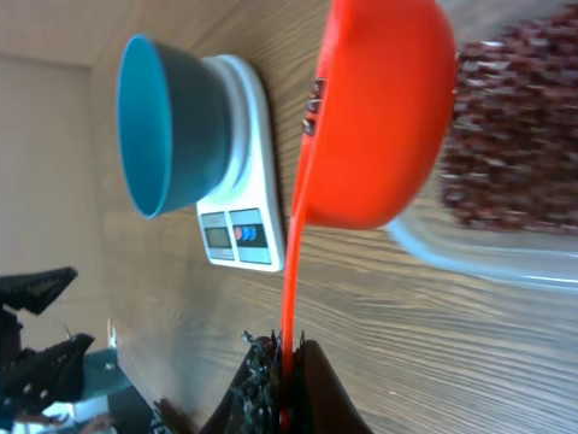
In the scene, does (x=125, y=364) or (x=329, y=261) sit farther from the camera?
(x=125, y=364)

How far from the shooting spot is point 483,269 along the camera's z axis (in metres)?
0.141

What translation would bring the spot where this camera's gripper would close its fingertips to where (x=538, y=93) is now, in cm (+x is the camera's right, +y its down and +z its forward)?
(10.5, -8.7, 6.8)

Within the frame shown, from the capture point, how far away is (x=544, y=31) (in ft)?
0.523

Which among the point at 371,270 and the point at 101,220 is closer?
the point at 371,270

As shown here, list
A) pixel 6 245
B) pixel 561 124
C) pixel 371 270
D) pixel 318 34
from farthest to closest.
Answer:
pixel 6 245
pixel 318 34
pixel 371 270
pixel 561 124

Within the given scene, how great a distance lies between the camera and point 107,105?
2.948ft

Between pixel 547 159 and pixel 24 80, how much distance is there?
1.092 metres

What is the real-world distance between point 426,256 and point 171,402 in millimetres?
696

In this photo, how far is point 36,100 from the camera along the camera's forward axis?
3.093 ft

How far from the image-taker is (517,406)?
209 millimetres

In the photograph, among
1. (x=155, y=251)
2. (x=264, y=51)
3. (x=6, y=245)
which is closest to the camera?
(x=264, y=51)

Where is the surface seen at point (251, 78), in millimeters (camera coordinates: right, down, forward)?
(-35, -127, 360)

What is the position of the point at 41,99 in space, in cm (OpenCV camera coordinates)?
(-59.7, -28.4, 94.7)

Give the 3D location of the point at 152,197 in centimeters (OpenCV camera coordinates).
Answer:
(-14.4, -2.1, 41.5)

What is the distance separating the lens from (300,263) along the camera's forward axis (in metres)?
0.359

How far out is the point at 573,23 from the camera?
15.3cm

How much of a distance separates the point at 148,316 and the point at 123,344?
0.292 m

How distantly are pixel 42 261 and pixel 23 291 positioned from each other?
0.663m

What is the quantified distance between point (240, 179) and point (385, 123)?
0.302m

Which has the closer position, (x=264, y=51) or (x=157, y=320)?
(x=264, y=51)

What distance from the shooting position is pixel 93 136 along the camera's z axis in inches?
40.80

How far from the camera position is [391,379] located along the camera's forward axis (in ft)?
0.921

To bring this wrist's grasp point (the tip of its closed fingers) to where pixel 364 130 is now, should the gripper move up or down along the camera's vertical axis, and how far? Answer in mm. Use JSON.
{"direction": "up", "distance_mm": 54}

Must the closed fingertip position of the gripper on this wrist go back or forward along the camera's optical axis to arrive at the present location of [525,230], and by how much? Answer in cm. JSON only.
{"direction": "forward", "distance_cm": 6.2}

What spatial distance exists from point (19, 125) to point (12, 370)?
2.562 ft

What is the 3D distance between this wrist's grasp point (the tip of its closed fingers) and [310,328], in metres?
0.270
